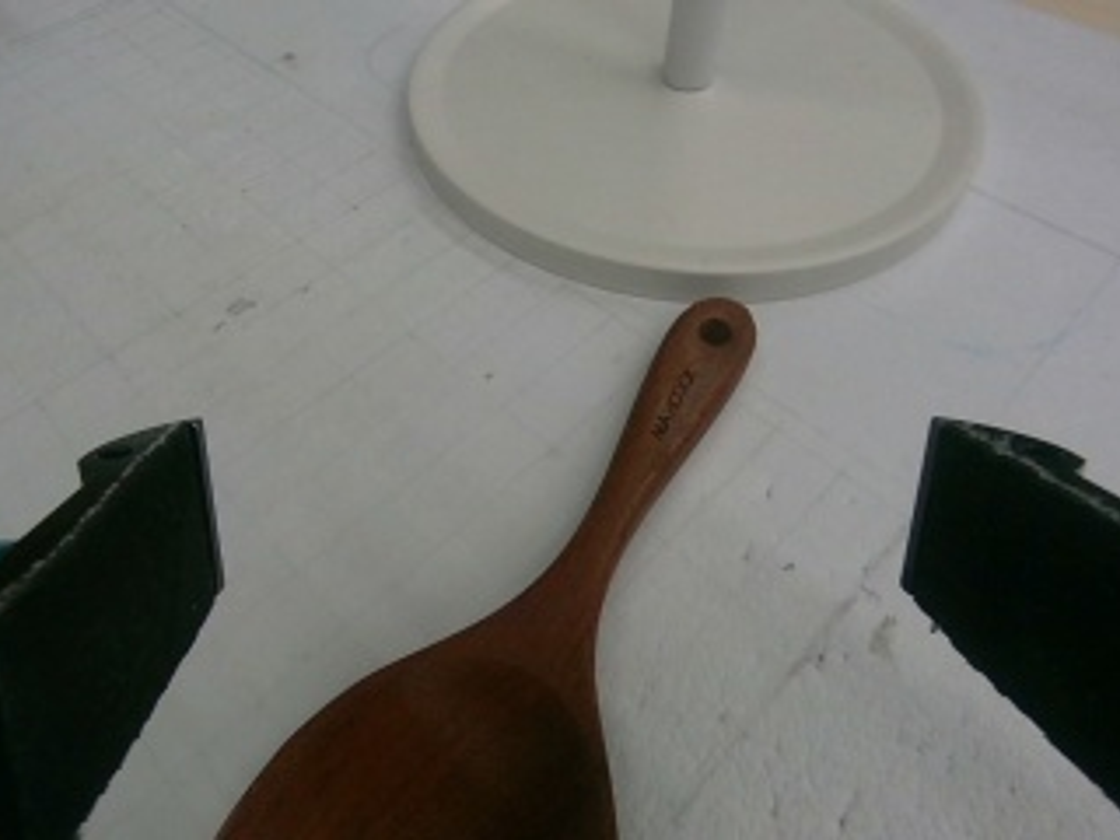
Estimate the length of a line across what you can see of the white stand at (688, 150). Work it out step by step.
Real size ≈ 18.9 cm
Edge pixels: (418, 150), (978, 150)
Apparent size = 978 − 418 = 560 px
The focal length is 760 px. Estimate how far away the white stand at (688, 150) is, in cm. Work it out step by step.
Depth = focal length × real size ÷ apparent size = 760 × 18.9 ÷ 560 = 25.6 cm
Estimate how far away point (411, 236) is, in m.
0.251
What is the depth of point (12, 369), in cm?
22.5
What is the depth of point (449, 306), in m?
0.233
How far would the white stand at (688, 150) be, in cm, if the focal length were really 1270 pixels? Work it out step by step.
Depth = focal length × real size ÷ apparent size = 1270 × 18.9 ÷ 560 = 42.9 cm
